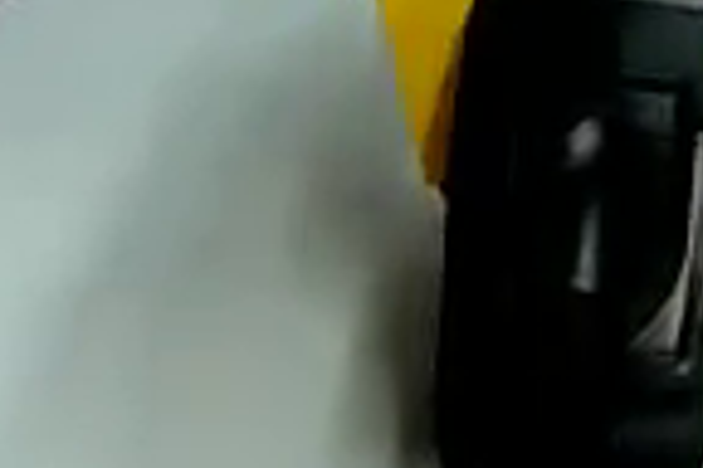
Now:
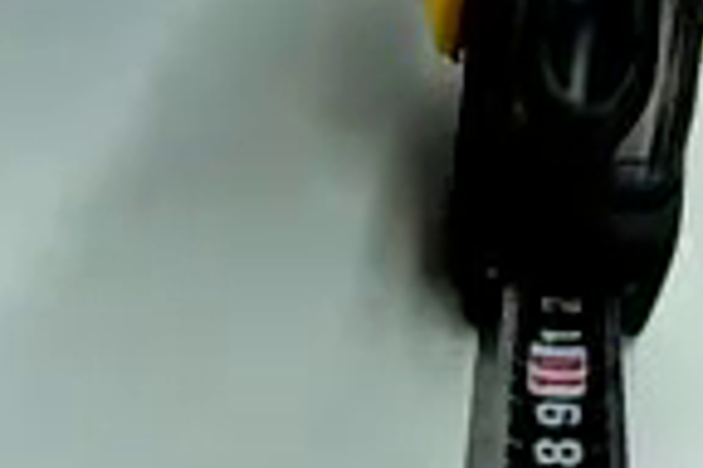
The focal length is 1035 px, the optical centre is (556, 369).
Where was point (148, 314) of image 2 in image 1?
out of view
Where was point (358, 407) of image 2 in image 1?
out of view
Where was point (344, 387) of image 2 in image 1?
out of view
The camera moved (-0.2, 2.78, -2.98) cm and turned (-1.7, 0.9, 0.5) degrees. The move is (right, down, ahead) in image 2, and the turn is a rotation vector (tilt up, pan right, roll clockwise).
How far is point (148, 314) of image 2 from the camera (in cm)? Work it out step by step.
In image 1: out of view, so can't triangulate
Depth ≈ 20.7 cm
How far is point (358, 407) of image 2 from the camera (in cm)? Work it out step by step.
In image 1: out of view, so can't triangulate
Depth ≈ 18.8 cm
